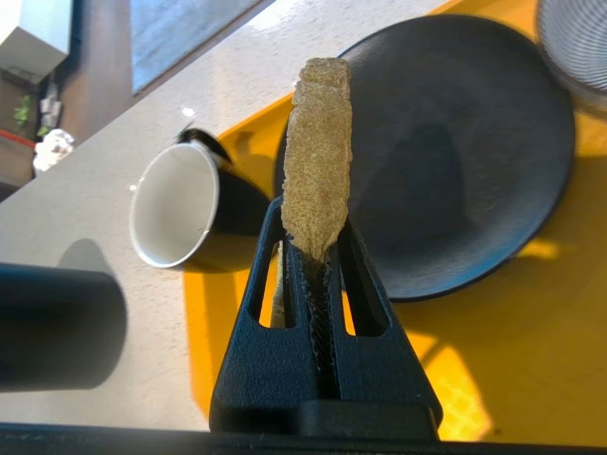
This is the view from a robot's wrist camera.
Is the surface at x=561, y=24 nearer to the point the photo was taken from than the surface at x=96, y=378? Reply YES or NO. YES
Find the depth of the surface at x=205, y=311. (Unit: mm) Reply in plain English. The range from the camera to the surface at x=205, y=311 is 326 mm.
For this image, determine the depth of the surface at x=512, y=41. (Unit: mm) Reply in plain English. The z-distance from the camera to the surface at x=512, y=41 is 254 mm.
